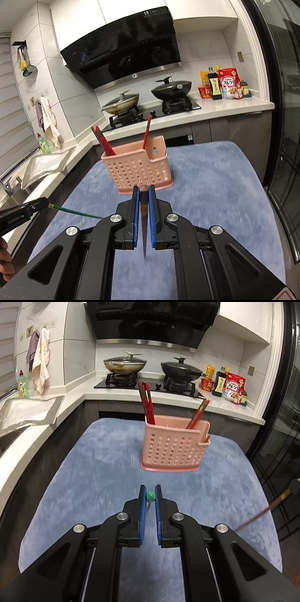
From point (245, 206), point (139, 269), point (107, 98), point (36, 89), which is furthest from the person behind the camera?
point (107, 98)

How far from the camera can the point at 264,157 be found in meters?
0.875

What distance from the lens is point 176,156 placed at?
58.1 centimetres

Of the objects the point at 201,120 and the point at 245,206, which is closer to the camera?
the point at 245,206

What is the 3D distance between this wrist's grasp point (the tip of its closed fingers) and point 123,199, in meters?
0.340

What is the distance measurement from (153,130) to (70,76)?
0.886 m

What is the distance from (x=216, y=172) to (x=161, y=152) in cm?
19.1

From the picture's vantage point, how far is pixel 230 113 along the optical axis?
76.0 cm

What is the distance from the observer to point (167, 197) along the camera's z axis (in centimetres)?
39.8

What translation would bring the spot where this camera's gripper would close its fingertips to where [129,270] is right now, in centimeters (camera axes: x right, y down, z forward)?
(-3.8, 21.5, 9.6)

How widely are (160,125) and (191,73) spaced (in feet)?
2.469

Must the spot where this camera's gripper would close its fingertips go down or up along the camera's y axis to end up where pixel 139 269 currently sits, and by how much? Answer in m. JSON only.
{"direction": "down", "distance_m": 0.209}

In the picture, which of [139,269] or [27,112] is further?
[27,112]

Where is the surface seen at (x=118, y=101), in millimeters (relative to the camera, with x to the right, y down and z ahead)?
(-238, -375, 1035)

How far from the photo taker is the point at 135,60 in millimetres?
1076

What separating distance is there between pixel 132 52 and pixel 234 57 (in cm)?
95.4

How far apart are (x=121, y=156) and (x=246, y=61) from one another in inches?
47.97

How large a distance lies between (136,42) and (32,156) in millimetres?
1259

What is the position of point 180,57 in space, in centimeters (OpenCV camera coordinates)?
(29.6, -87.1, 113.2)

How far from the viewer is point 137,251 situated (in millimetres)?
264

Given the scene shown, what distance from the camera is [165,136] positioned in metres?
0.906

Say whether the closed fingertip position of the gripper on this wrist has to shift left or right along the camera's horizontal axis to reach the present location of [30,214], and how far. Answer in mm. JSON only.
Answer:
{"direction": "left", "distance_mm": 158}

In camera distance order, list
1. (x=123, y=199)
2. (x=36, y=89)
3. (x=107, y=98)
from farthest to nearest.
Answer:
(x=107, y=98) → (x=36, y=89) → (x=123, y=199)

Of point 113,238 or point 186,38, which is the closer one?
point 113,238

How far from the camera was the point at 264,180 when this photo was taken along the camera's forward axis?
0.983 meters

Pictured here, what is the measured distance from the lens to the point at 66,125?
0.942m

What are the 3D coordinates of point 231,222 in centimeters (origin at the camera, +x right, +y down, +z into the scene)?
(18.9, 16.5, 25.9)
